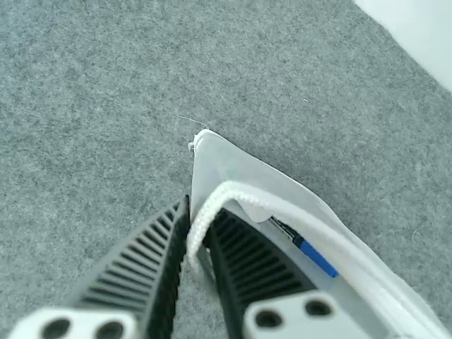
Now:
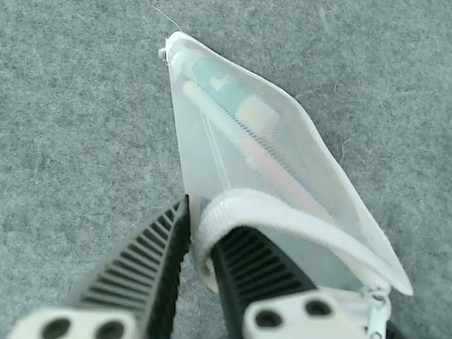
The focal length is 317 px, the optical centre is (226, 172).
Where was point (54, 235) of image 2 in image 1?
hidden
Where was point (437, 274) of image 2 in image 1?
out of view
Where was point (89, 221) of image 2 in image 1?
hidden
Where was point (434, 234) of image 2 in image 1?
out of view
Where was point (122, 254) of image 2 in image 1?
on the gripper
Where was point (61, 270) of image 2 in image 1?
hidden
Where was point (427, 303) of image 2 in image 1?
out of view
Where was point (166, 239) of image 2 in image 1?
on the gripper
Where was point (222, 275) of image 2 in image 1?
on the gripper
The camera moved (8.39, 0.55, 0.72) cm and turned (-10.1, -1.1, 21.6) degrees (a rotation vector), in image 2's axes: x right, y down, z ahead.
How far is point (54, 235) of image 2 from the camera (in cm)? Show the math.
In image 1: hidden, so can't triangulate
Depth by eye ≈ 25.9 cm
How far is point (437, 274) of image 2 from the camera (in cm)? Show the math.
In image 1: out of view, so can't triangulate
Depth by eye ≈ 29.2 cm
